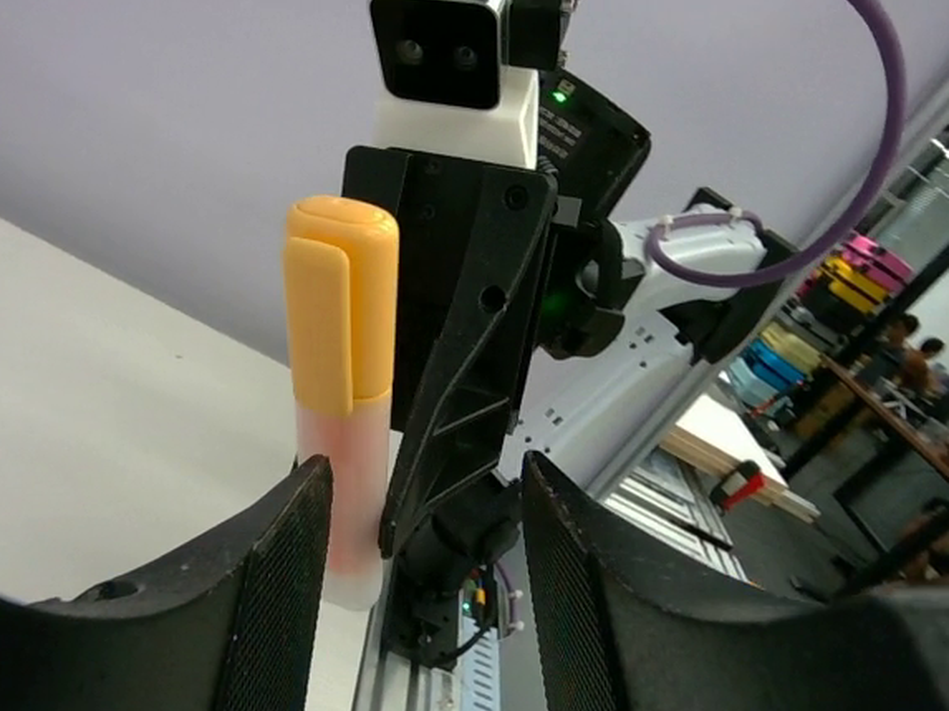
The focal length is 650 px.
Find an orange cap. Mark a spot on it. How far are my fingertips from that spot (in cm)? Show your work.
Where the fingertips would meet: at (421, 467), depth ≈ 14.9 cm
Orange cap: at (343, 242), depth ≈ 12.2 cm
Forward = object depth − fingertip depth = 12.2 − 14.9 = -2.7 cm
Right of the fingertips ≈ -1.4 cm
Down from the fingertips ≈ -4.5 cm
Total distance = √(forward² + right² + down²) = √((-2.7)² + (-1.4)² + (-4.5)²) = 5.4 cm
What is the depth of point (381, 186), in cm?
21.0
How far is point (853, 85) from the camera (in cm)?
68.4
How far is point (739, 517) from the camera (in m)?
3.45
